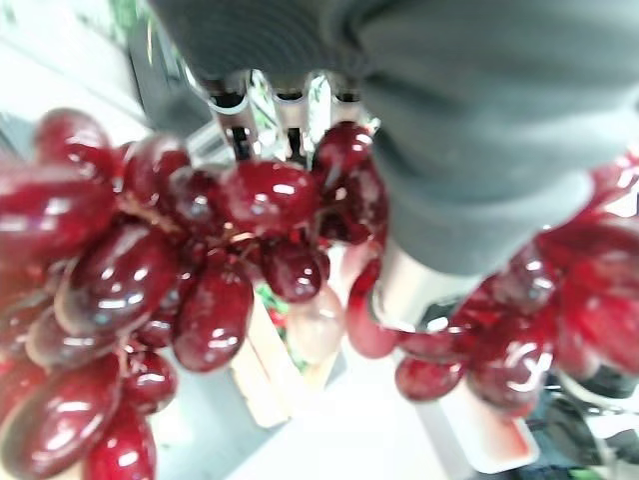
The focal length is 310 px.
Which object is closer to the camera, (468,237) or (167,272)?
(468,237)

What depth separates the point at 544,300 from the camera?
0.098 metres

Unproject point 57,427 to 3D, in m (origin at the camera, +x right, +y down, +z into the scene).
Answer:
(-0.067, 0.043, 0.078)

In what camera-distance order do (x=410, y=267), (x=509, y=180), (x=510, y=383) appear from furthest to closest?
(x=510, y=383), (x=410, y=267), (x=509, y=180)

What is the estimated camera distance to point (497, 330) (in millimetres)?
105

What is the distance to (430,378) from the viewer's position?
12.4cm

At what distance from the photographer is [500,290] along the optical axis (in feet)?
0.335

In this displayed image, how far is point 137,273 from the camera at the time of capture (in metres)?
0.083

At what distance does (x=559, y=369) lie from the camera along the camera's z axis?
10.8 cm

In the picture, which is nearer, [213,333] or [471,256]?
[471,256]

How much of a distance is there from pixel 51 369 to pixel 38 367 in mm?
12

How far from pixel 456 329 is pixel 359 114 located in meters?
0.091

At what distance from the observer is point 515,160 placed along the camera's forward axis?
49 millimetres

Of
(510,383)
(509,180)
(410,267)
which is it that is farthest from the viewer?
(510,383)

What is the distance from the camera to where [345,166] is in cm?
11.2

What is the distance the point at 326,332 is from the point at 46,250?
0.099 metres

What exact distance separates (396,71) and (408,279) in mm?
44

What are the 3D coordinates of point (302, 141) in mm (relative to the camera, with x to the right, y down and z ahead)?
(-10, -51, 135)

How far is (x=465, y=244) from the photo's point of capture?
62 millimetres

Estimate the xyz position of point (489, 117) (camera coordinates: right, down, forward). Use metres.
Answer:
(0.024, -0.021, 0.046)

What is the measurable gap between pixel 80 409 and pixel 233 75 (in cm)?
10.4

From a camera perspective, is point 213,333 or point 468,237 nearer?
point 468,237

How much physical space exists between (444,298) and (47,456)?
0.347 ft
